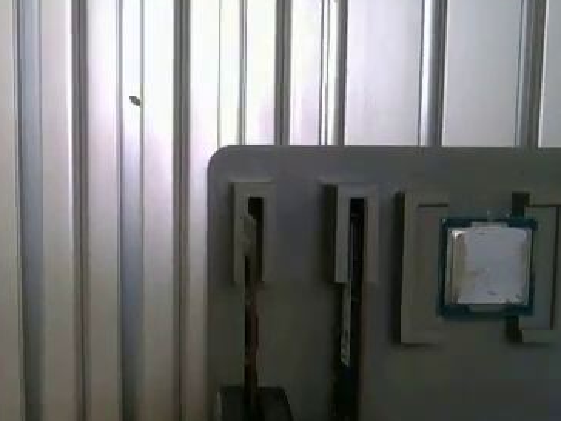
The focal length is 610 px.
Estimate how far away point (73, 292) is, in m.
0.244
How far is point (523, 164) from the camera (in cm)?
23.3
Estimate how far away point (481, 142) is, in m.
0.239
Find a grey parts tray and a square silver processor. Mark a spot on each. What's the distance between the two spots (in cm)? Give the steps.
Grey parts tray: pixel (489, 389), depth ≈ 24.1 cm
Square silver processor: pixel (489, 255), depth ≈ 22.5 cm
Offset across the image ≈ 5.4 cm
Depth offset = 24.1 - 22.5 = 1.6 cm
Distance = √(offset across the image² + depth offset²) = √(5.4² + 1.6²) = 5.6 cm
